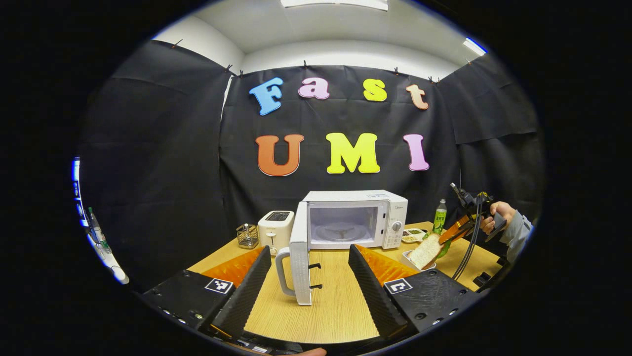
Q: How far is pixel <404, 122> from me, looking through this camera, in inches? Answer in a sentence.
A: The range from the camera to pixel <404, 122> is 35.1 in.
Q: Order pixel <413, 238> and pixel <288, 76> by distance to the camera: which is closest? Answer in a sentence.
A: For pixel <413, 238> versus pixel <288, 76>, closer to the camera is pixel <413, 238>.
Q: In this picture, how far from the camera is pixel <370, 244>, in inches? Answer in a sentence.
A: The depth at pixel <370, 244> is 21.4 in.
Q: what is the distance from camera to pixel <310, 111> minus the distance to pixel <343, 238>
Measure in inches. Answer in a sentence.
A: Along the depth axis, pixel <310, 111> lies beyond pixel <343, 238> by 13.6 in.
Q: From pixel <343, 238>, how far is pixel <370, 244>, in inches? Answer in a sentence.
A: A straight line from pixel <343, 238> to pixel <370, 244> would be 4.6 in long.
